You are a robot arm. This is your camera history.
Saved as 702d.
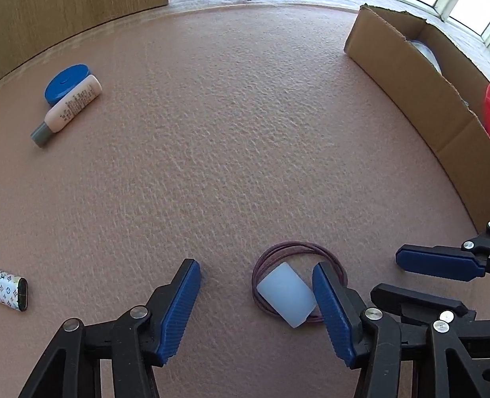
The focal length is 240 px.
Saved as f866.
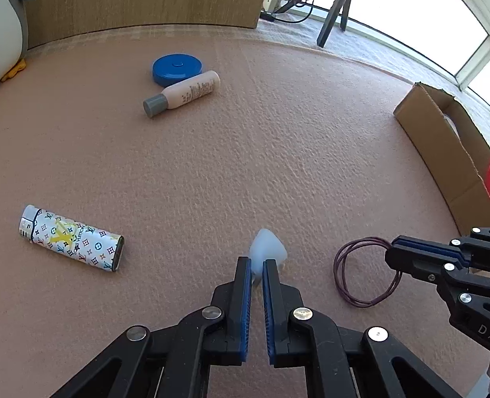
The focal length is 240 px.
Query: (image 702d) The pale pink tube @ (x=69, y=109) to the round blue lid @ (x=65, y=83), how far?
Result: 45 mm
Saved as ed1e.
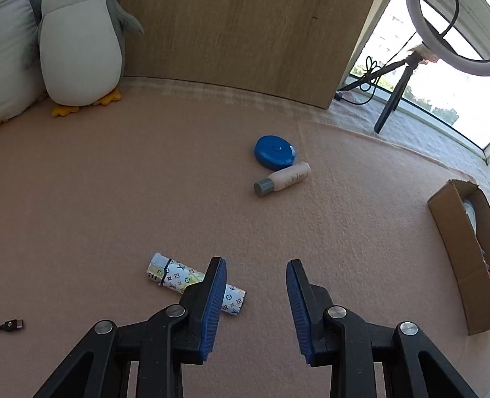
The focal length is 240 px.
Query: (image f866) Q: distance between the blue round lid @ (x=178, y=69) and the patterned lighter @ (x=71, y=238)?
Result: 175 mm
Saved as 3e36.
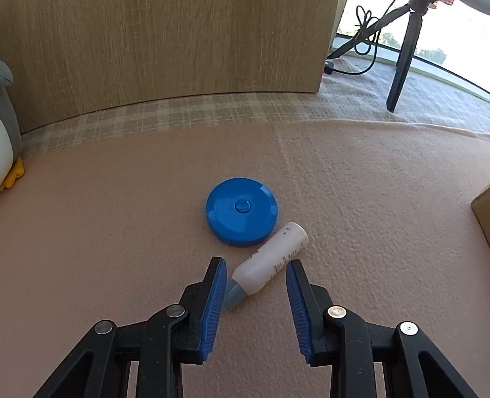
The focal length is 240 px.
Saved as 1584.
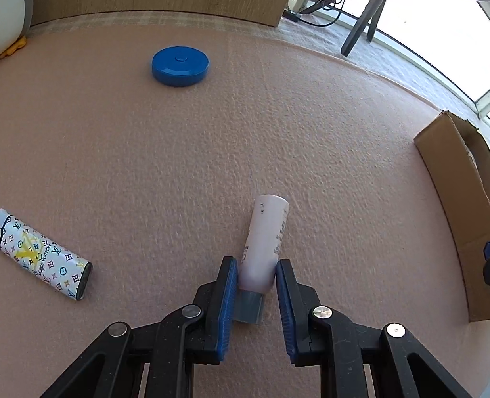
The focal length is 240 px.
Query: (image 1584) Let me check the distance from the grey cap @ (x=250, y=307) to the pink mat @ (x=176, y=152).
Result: 106 mm
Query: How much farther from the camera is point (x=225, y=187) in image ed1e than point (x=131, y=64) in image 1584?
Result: 73 mm
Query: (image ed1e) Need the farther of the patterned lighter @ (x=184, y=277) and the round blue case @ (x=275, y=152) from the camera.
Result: The round blue case
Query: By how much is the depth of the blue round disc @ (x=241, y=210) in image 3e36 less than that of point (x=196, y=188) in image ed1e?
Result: 80 mm
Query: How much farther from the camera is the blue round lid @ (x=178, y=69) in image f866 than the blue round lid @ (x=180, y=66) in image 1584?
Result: 29 mm
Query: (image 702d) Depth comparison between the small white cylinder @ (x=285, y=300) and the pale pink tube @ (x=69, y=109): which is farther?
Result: The pale pink tube
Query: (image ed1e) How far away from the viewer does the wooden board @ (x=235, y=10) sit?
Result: 276 mm
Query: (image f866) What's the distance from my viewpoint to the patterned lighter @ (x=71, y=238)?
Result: 119 mm
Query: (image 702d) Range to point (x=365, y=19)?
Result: 168 mm
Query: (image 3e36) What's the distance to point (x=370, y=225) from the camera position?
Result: 184 mm
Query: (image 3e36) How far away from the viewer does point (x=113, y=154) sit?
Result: 198 mm
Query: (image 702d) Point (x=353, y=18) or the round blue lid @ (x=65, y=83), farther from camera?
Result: Point (x=353, y=18)
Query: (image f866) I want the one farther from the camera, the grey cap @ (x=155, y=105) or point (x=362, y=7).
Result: Point (x=362, y=7)
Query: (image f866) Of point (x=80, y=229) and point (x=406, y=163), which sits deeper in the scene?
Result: Point (x=406, y=163)
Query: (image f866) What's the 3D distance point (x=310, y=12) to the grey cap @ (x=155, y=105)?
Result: 449 mm
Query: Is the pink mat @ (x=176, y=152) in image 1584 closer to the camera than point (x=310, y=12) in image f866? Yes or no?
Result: Yes
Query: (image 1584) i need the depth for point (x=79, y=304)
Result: 101 mm
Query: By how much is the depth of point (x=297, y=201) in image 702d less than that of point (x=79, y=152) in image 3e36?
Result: 51 mm
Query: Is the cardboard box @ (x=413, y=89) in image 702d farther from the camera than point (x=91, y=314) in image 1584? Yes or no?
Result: Yes
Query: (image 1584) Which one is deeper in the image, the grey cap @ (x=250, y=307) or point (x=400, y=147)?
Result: Point (x=400, y=147)
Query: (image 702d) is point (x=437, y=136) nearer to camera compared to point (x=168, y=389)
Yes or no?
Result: No
